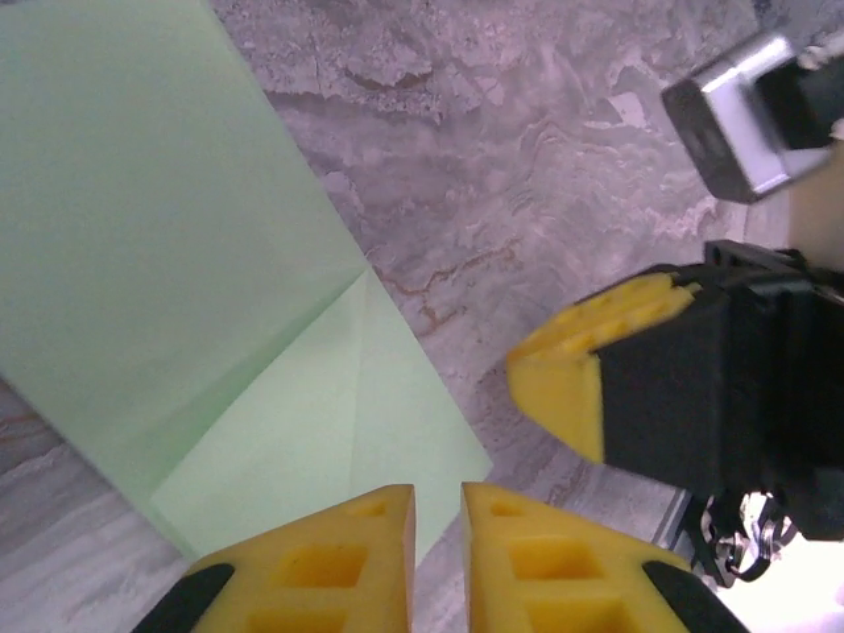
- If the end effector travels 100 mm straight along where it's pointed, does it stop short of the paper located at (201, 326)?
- Nope
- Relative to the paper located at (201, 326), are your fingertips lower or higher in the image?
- Lower
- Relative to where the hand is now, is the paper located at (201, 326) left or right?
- Left
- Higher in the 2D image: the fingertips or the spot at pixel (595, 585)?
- The fingertips
